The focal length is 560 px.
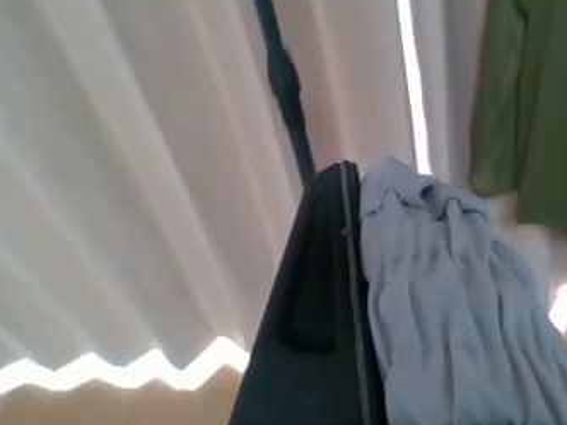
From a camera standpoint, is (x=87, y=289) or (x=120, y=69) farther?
(x=87, y=289)

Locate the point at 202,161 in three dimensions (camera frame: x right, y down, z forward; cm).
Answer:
(-13.7, -8.7, 95.7)

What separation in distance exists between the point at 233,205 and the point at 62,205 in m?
0.313

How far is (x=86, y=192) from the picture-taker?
1.035 meters

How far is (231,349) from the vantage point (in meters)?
1.417

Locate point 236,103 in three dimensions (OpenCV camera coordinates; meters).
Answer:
(-0.074, -0.172, 0.887)

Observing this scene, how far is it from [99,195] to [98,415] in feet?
2.178

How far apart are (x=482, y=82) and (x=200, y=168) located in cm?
47.6

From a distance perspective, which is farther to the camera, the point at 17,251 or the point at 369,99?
the point at 17,251

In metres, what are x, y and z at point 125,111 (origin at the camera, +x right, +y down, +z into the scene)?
(-0.246, -0.157, 0.886)

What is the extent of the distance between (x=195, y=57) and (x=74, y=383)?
3.398 ft

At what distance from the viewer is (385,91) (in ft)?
2.748

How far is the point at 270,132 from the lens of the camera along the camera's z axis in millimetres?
893

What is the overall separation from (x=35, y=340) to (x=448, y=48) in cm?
116.4

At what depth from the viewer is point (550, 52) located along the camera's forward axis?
2.190 ft

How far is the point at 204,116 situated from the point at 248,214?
0.240 meters

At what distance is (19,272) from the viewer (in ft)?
3.925

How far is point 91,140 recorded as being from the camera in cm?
96.3

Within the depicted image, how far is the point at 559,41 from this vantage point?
0.651 metres

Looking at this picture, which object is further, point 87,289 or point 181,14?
point 87,289

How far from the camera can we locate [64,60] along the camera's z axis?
2.815ft
